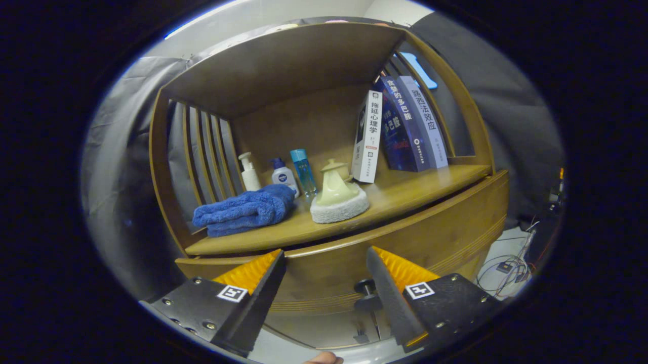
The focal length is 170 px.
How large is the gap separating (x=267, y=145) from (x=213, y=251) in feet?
1.363

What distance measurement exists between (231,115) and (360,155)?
0.454 m

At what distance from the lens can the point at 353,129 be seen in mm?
509

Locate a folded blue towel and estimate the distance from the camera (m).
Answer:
(243,212), 0.218 m

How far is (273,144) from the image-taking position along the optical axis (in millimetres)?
499

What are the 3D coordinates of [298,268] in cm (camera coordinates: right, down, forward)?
(-2.7, 8.8, 14.0)

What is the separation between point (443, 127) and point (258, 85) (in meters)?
0.470

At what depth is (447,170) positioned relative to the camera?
0.251 m

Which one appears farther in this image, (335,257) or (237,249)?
(237,249)

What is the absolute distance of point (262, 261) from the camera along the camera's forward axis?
0.115m

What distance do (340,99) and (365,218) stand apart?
0.496 metres

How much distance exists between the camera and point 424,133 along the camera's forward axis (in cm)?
28.4

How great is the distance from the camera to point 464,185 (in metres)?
0.173

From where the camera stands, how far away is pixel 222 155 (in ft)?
1.290

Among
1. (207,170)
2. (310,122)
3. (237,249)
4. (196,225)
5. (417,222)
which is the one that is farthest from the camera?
(310,122)

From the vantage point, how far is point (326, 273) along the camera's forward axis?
0.141m

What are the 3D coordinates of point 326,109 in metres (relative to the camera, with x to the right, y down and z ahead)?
(-0.001, -0.301, 0.493)

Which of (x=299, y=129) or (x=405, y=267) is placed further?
(x=299, y=129)

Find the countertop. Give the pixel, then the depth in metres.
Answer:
(405, 194), 0.206 metres
